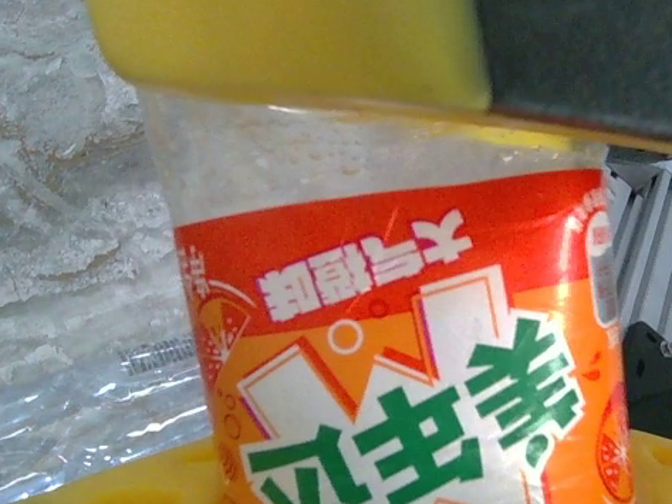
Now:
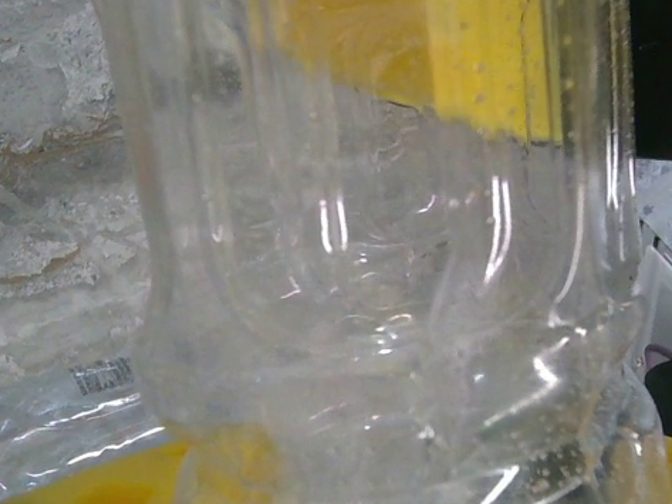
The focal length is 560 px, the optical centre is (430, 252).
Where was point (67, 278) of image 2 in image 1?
[109, 274]
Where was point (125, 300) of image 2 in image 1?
[164, 292]
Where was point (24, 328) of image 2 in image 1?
[72, 321]
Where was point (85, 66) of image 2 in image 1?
hidden
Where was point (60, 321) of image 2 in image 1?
[104, 314]
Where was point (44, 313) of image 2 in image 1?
[89, 306]
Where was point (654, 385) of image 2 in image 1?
out of view
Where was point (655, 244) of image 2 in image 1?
out of view
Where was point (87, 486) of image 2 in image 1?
on the gripper
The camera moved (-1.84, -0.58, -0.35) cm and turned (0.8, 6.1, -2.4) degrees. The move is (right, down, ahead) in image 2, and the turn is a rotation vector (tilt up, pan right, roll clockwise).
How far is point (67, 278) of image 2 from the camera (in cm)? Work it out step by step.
Match in image 1: (109, 274)
Lens distortion: small
Corrected for the turn = (109, 274) rotated by (-0.8, -6.1, 2.4) degrees = (23, 268)
Disparity in x = 23 - 67 = -44 px
Pixels from centre = 23 - 430 = -407 px
Depth = (focal length · move right - pixels from centre · move ahead) / disparity = (560 · (-1.84) - (-407) · (-0.35)) / (-44) = (-1030.4 - 142.45) / (-44) = -1172.85 / (-44) = 26.7 cm
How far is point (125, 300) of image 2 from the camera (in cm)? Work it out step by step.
Match in image 1: (164, 292)
Lens distortion: small
Corrected for the turn = (164, 292) rotated by (-0.8, -6.1, 2.4) degrees = (85, 289)
Disparity in x = 85 - 125 = -40 px
Pixels from centre = 85 - 430 = -345 px
Depth = (focal length · move right - pixels from centre · move ahead) / disparity = (560 · (-1.84) - (-345) · (-0.35)) / (-40) = (-1030.4 - 120.75) / (-40) = -1151.15 / (-40) = 28.8 cm
